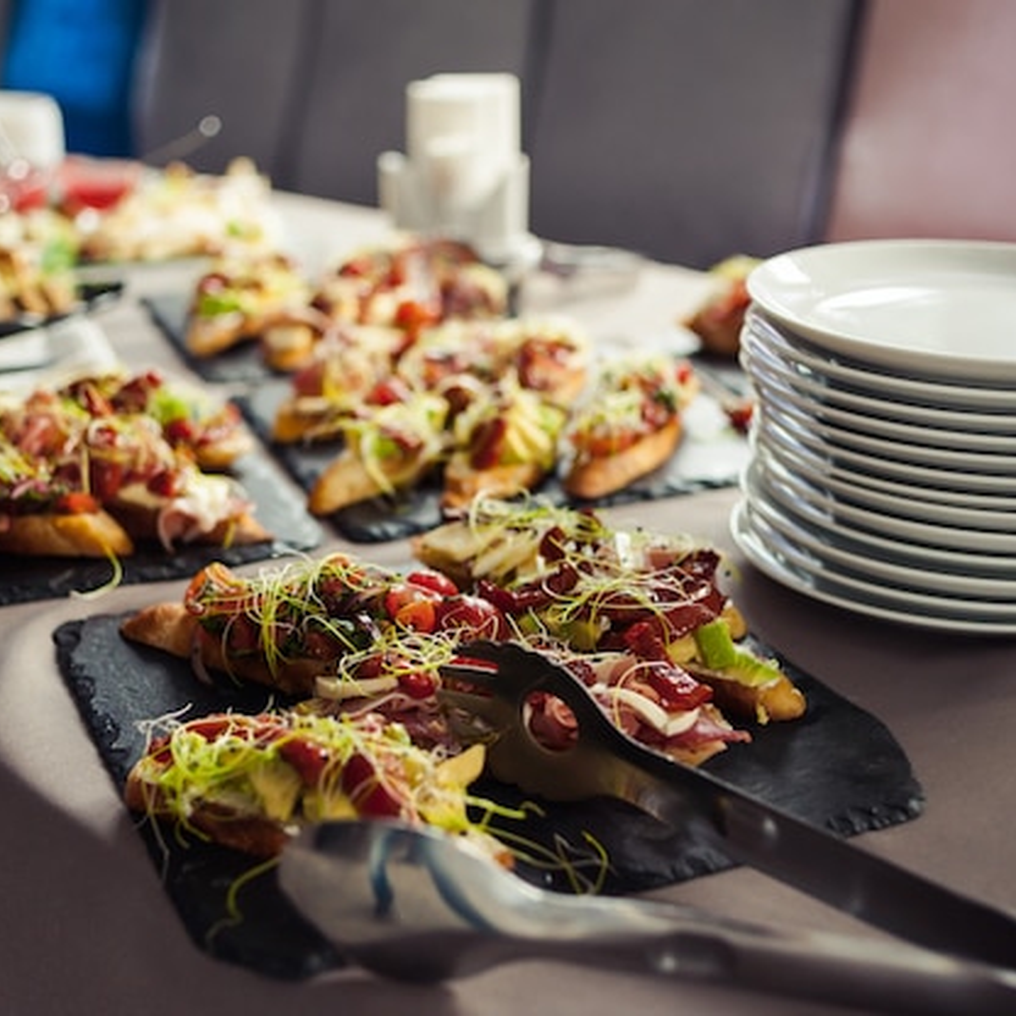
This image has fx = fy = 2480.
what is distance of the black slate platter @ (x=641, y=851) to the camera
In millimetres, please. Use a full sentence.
The camera sees the black slate platter @ (x=641, y=851) at a depth of 878 millimetres.
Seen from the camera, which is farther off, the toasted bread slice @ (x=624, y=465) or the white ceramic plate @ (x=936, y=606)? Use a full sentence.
In terms of distance to the camera, between the toasted bread slice @ (x=624, y=465) and the white ceramic plate @ (x=936, y=606) the larger belongs to the toasted bread slice.
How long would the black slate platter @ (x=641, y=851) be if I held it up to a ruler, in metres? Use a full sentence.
At full length, the black slate platter @ (x=641, y=851) measures close to 0.294 metres.
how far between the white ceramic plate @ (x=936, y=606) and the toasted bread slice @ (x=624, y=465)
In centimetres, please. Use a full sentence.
The distance from the white ceramic plate @ (x=936, y=606) to the toasted bread slice @ (x=624, y=465) is 24.2 centimetres.
